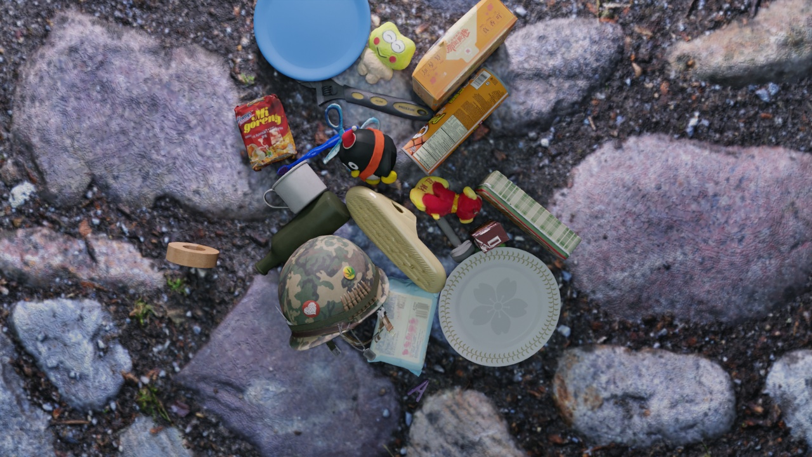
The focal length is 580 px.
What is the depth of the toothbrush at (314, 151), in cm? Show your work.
Edges: (277, 171), (344, 131)
Physical span across the view ≈ 15.2 cm
Span in pixels = sqrt((344 - 277)^2 + (171 - 131)^2) = 78 px
Depth = focal length * physical span / span in pixels = 580 * 15.2 / 78 = 113.0 cm
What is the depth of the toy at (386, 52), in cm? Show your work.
Edges: (406, 37), (366, 81)
Physical span across the view ≈ 11.4 cm
Span in pixels = sqrt((406 - 366)^2 + (81 - 37)^2) = 59 px
Depth = focal length * physical span / span in pixels = 580 * 11.4 / 59 = 112.1 cm
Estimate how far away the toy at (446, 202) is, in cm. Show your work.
Edges: (411, 189), (479, 212)
Physical span across the view ≈ 13.5 cm
Span in pixels = sqrt((479 - 411)^2 + (212 - 189)^2) = 72 px
Depth = focal length * physical span / span in pixels = 580 * 13.5 / 72 = 108.8 cm
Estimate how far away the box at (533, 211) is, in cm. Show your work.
Edges: (484, 179), (573, 250)
Physical span across the view ≈ 21.4 cm
Span in pixels = sqrt((573 - 484)^2 + (250 - 179)^2) = 114 px
Depth = focal length * physical span / span in pixels = 580 * 21.4 / 114 = 108.9 cm
